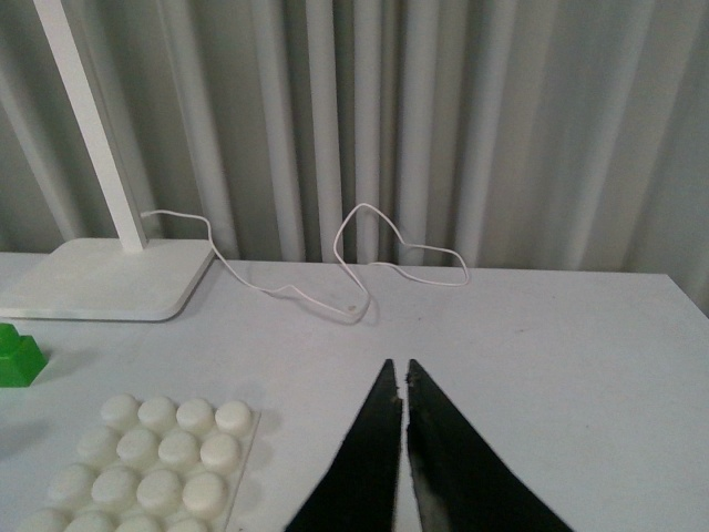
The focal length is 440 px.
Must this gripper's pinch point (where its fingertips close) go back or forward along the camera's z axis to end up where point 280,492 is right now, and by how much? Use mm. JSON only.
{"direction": "forward", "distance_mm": 213}

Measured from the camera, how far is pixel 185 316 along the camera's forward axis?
48.8 cm

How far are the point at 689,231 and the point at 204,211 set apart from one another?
0.615m

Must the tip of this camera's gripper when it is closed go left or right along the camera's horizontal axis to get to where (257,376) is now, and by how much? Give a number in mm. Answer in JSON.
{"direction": "left", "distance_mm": 99}

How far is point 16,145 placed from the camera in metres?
0.587

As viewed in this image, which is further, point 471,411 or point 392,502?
point 471,411

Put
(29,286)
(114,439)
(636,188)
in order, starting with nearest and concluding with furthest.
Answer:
(114,439) → (29,286) → (636,188)

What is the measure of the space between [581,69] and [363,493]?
21.67 inches

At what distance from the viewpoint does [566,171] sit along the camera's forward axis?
53.8 centimetres

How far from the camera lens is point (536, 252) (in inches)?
23.92

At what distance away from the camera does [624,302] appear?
0.502 metres

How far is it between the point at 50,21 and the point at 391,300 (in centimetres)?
44.9

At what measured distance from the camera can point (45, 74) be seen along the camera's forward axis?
543 mm

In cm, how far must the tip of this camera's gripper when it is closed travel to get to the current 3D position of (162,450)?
28.3

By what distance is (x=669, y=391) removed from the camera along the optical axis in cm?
38.7

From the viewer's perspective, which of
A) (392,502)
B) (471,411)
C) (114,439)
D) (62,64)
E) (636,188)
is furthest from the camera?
(636,188)

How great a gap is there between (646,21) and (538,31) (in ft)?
0.316

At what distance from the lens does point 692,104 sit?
498 mm

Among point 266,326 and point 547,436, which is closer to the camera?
point 547,436

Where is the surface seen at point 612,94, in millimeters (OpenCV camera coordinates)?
(272, -187, 463)

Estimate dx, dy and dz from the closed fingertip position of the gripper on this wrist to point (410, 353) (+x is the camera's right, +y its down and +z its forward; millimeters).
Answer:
(47, 58, 335)

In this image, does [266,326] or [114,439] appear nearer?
[114,439]

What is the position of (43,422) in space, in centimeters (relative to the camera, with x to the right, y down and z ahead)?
(-26.2, 12.8, 36.8)

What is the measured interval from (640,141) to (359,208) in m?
0.343

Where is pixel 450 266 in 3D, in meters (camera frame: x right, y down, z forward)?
(0.130, -0.007, 0.601)

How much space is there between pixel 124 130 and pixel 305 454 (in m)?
0.453

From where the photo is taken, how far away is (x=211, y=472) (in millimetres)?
306
